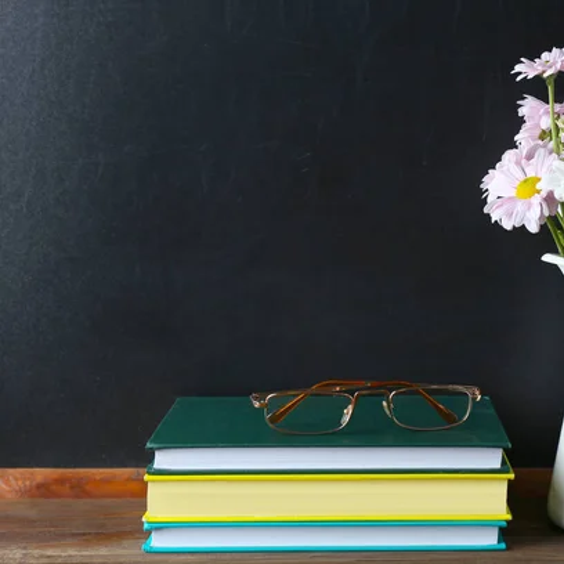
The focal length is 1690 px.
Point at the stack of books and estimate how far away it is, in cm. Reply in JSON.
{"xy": [324, 483], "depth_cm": 97.3}
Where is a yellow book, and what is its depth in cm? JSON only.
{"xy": [328, 498], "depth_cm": 97.4}
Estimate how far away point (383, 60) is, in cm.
108.8
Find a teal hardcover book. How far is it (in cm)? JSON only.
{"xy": [328, 535], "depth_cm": 98.1}
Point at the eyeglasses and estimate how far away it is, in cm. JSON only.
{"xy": [344, 400], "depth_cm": 107.3}
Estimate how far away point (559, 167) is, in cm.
95.6
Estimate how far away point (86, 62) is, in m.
1.071
